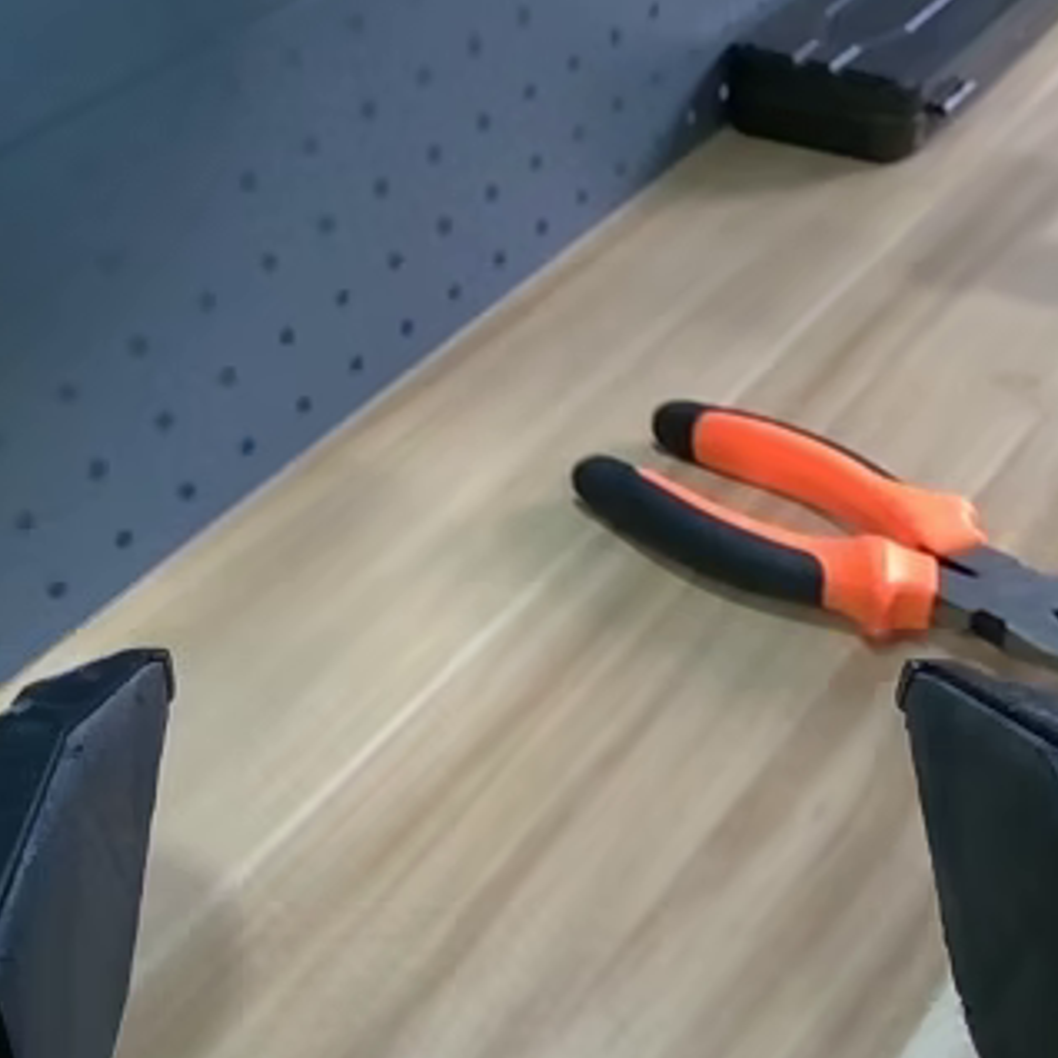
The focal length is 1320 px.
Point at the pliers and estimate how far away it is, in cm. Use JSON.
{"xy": [919, 570], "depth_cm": 31.5}
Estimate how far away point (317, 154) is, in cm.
35.2
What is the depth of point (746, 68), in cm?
48.9
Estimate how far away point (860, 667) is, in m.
0.313
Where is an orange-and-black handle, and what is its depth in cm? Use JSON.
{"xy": [770, 454], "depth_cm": 35.9}
